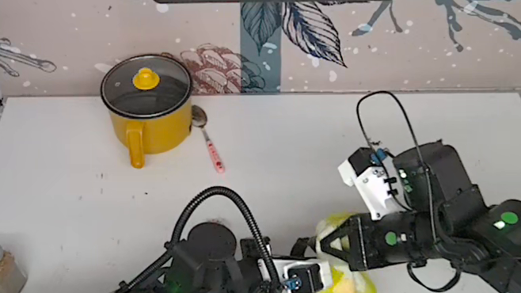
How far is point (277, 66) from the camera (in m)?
1.229
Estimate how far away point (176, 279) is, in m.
0.649
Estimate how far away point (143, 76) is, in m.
1.065
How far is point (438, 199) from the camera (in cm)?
60.1
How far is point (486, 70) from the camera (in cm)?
122.5
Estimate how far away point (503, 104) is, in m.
1.222
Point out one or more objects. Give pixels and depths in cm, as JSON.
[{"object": "yellow pot with lid", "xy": [147, 97], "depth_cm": 110.4}, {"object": "pink handled spoon", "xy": [199, 116], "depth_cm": 118.7}]
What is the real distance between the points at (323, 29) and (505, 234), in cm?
70.1
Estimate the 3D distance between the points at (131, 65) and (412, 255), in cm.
68.4
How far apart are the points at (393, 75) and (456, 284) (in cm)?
66.7
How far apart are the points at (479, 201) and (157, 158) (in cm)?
64.6
